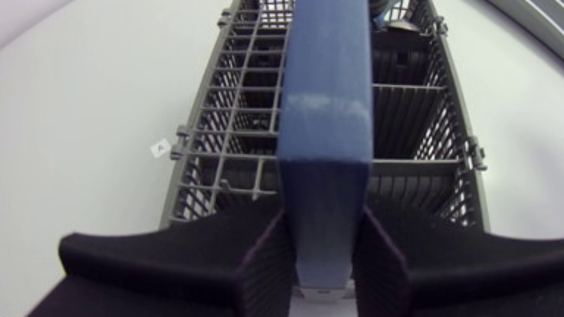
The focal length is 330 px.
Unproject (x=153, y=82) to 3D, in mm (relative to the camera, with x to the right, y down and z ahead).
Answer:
(-145, -79, 345)

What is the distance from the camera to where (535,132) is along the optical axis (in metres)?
0.290

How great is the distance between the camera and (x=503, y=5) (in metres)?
0.374

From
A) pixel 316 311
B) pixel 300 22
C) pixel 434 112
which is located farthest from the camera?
pixel 316 311

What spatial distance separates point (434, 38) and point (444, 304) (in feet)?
0.697

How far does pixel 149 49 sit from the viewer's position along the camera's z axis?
37.1cm

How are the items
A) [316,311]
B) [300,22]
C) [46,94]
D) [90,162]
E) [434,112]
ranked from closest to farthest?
[300,22] < [434,112] < [316,311] < [90,162] < [46,94]

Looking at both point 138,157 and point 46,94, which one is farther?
point 46,94

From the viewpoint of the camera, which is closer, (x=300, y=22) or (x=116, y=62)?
(x=300, y=22)

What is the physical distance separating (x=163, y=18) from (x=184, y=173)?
1.074ft

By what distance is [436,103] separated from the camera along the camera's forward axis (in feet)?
0.640

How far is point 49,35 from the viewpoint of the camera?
40.4 cm

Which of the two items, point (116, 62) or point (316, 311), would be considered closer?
point (316, 311)

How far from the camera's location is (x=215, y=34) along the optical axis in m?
0.377

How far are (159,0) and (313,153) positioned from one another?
0.459 metres

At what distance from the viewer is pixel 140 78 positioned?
34.9cm

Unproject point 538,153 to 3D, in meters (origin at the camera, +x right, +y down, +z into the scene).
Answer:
(0.270, 0.005, 0.279)

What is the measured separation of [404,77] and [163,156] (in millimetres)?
223

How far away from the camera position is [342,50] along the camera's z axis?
67 millimetres

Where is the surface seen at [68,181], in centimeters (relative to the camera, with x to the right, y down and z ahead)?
(-22.0, 3.2, 29.2)

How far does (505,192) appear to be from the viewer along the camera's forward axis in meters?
0.264

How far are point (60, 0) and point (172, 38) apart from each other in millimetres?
288

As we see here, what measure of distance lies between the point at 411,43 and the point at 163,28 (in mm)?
315
